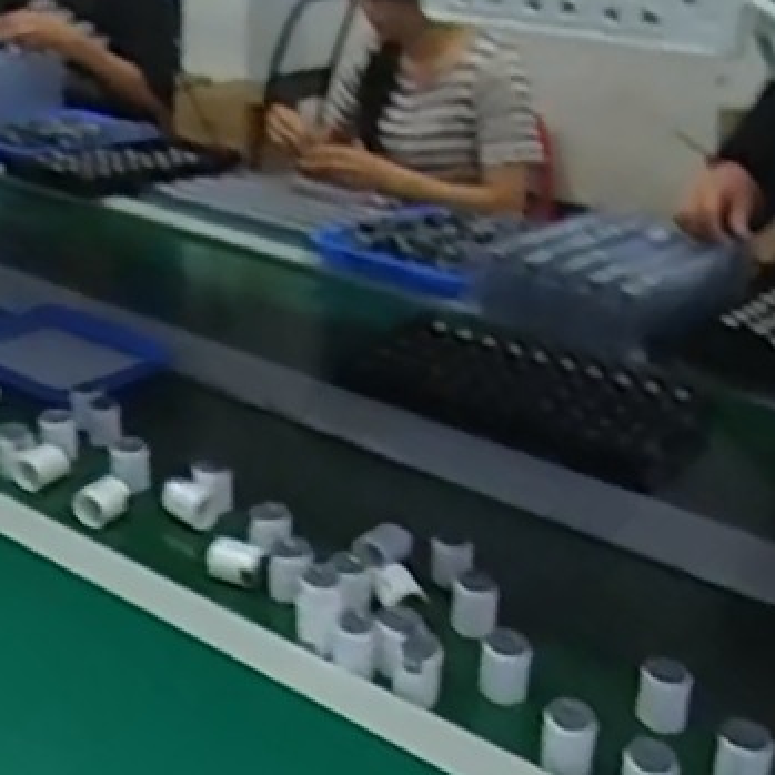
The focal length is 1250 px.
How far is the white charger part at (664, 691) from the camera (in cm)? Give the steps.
Opposite edges: (665, 656), (665, 736)
True size: about 5.2 cm
Size in pixels = 736 - 656 = 80 px
Distance from the camera = focal length * true size / size in pixels = 1250 * 5.2 / 80 = 81.2 cm
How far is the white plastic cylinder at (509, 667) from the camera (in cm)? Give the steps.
Opposite edges: (505, 627), (505, 707)
True size: about 5.4 cm
Size in pixels = 707 - 627 = 80 px
Distance from the camera = focal length * true size / size in pixels = 1250 * 5.4 / 80 = 84.4 cm
